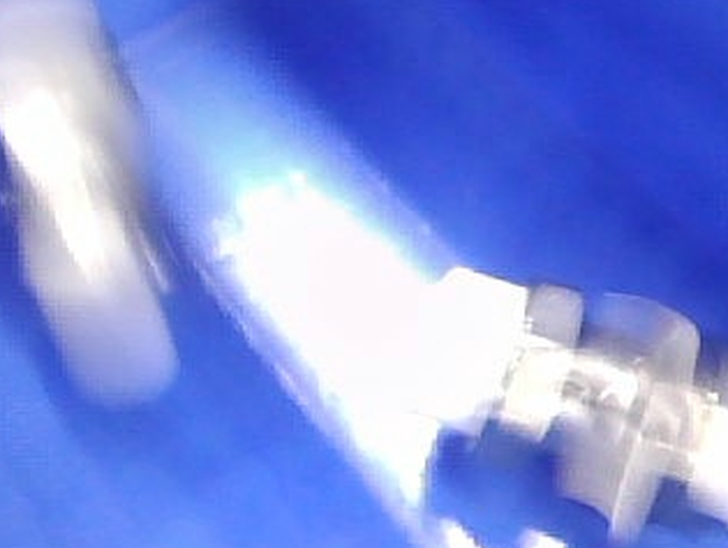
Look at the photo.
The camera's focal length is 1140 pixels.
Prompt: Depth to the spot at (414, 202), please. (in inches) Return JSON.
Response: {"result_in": 14.6}

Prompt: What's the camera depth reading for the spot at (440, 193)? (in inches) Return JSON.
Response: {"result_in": 14.7}

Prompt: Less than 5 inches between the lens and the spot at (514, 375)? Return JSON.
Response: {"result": false}

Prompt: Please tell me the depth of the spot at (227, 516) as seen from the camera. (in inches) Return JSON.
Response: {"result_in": 12.1}

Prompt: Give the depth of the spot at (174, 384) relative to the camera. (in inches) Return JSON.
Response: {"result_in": 13.0}

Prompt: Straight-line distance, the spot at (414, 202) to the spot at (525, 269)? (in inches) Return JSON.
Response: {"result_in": 1.7}

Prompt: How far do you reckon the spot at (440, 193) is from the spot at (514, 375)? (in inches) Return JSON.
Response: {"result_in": 3.9}

